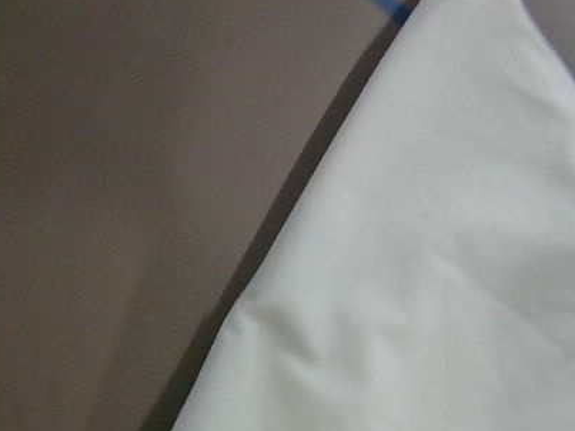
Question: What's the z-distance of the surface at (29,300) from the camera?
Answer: Somewhere near 10.8 in.

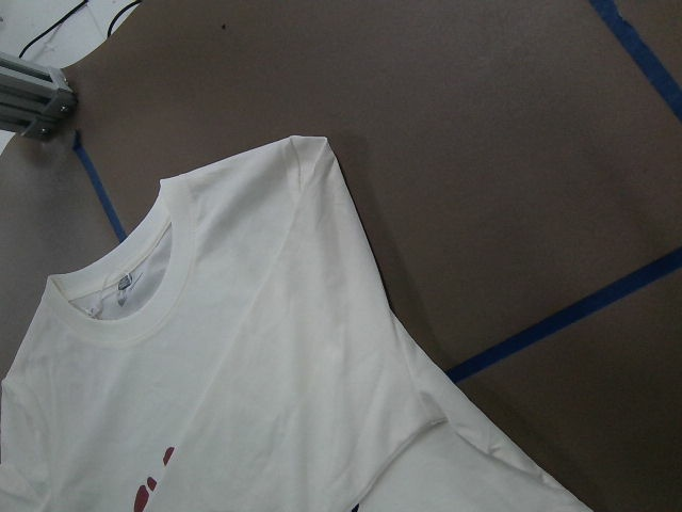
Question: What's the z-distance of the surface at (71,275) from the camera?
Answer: Somewhere near 18.6 in.

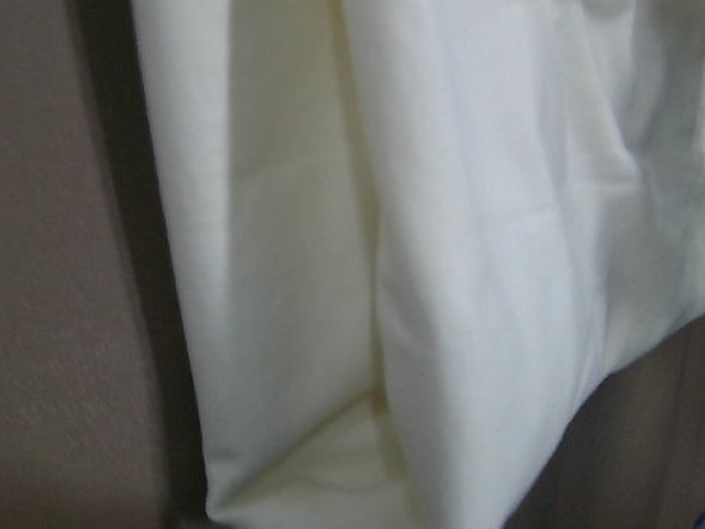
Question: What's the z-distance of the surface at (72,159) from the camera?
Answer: Somewhere near 5.0 in.

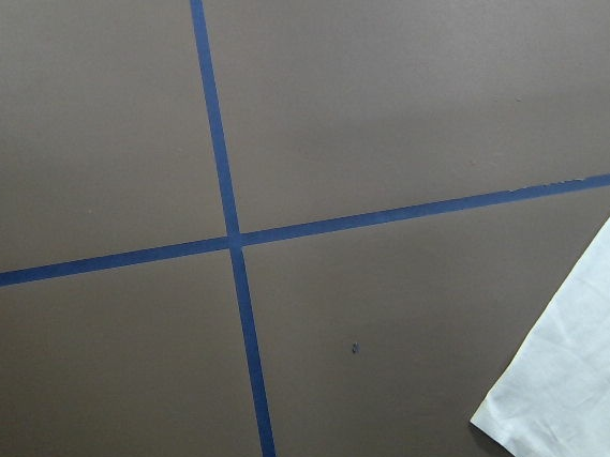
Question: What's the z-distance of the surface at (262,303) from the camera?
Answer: Somewhere near 15.4 in.

